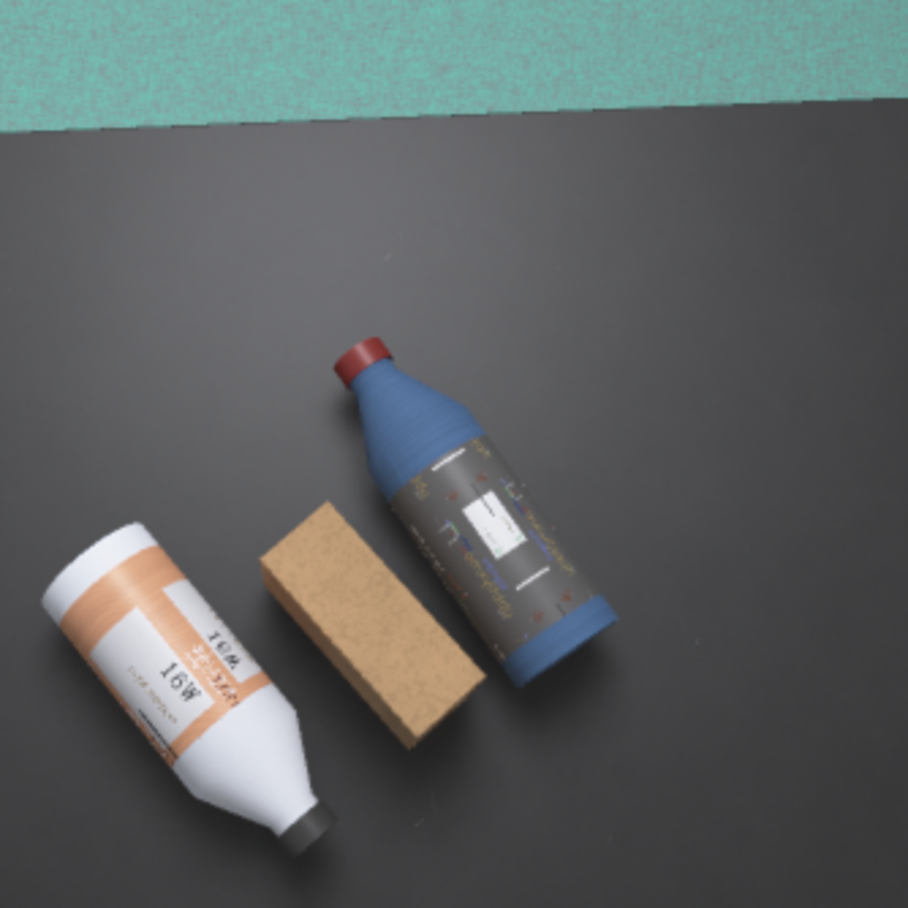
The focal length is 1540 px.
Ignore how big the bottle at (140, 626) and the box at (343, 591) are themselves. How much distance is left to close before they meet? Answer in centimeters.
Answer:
3.1
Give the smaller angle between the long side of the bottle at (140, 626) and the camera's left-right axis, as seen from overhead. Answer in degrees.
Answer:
49
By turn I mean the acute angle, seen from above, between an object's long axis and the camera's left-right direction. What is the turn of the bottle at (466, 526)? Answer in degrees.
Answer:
55
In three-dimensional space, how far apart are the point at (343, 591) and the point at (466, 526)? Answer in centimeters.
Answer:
7.2
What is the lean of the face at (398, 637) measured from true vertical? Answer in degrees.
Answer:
90
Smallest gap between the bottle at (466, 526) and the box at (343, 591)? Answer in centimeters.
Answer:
1.7
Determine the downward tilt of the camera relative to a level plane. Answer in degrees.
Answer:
74
